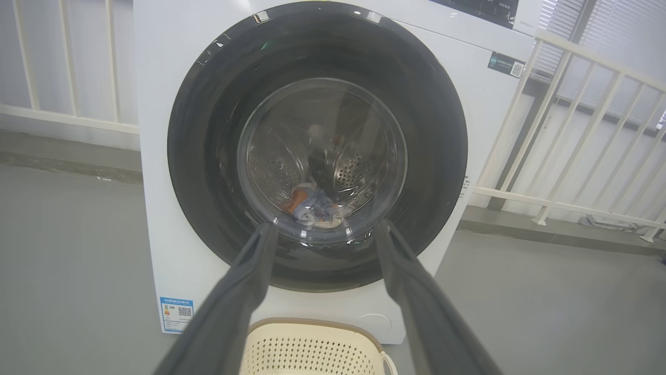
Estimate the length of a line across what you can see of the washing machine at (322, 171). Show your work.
True span ≈ 57.2 cm
Endpoints: (143, 171), (479, 171)
Apparent span = 479 − 143 = 336 px
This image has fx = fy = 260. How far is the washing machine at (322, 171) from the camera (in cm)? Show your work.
Distance = focal length × true span / apparent span = 260 × 57.2 / 336 = 44.3 cm
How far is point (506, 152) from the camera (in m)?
1.435
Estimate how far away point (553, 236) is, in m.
1.410
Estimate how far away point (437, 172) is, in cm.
42.5
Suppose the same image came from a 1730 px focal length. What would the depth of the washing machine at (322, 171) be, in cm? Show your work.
Distance = focal length × true span / apparent span = 1730 × 57.2 / 336 = 294.5 cm
